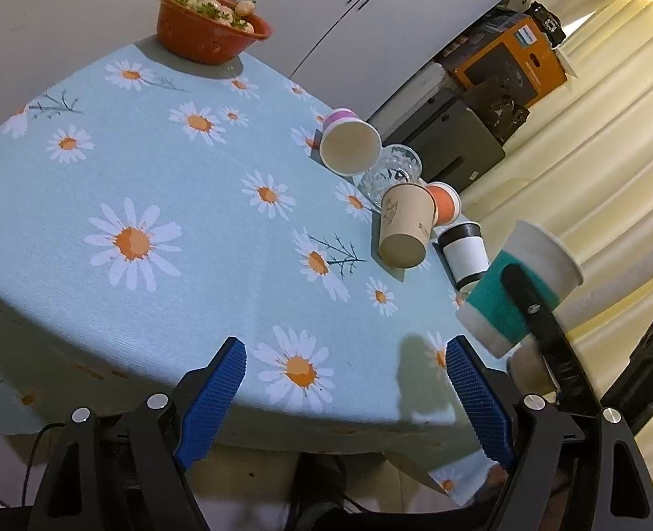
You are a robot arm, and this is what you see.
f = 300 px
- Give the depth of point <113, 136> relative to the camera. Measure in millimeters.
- About 176 mm
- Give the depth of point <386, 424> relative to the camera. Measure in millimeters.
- About 212 mm
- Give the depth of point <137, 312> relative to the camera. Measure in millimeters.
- About 139 mm
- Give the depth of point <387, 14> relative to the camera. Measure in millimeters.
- About 1089 mm
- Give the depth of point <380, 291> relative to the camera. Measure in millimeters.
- About 293 mm
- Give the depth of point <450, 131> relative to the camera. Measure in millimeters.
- About 1117 mm
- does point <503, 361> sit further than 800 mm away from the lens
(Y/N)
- N
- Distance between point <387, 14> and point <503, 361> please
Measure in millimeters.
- About 1563 mm
